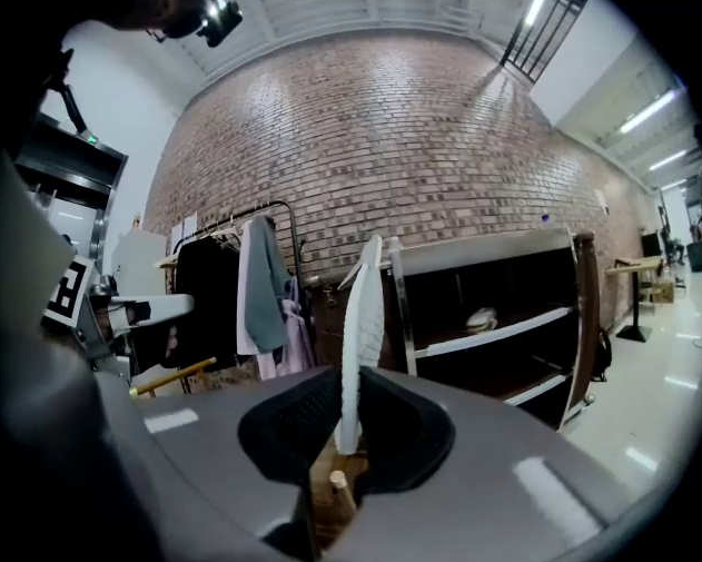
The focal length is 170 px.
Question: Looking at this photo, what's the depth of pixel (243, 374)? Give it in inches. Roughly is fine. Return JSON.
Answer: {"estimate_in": 40}

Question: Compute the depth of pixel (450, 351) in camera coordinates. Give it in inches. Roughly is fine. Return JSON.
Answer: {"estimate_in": 18}

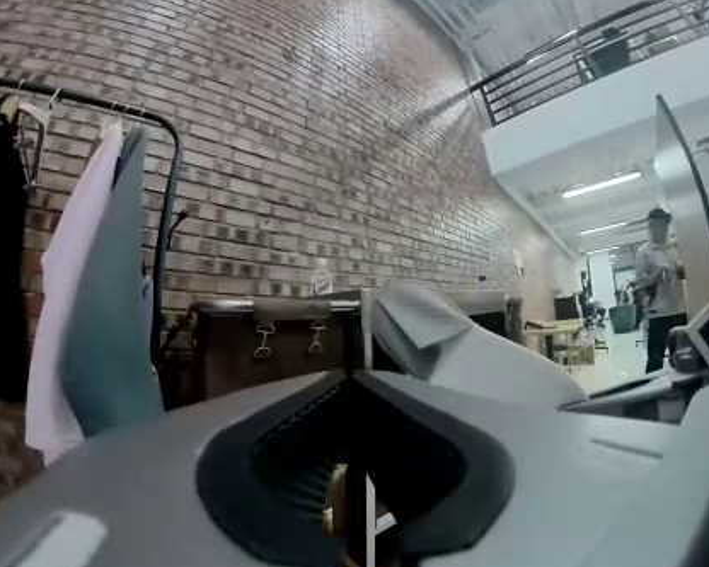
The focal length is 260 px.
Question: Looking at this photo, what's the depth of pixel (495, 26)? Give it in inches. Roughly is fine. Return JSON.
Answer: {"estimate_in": 112}

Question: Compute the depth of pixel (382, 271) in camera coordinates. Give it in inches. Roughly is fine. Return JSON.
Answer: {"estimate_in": 50}

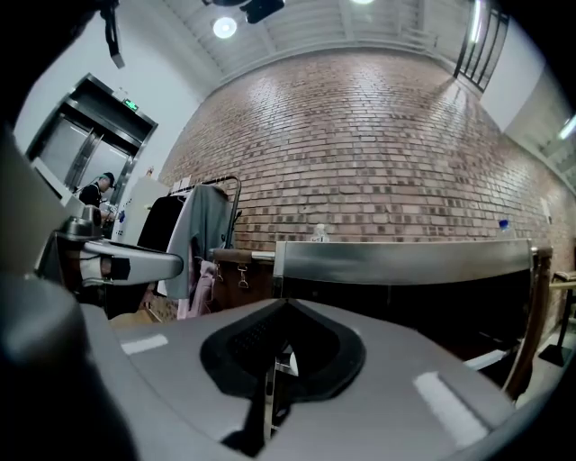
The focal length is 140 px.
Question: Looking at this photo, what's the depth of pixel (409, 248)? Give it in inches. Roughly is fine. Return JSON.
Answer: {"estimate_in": 8}

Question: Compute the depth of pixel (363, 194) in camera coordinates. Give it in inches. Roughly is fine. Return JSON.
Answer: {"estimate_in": 28}

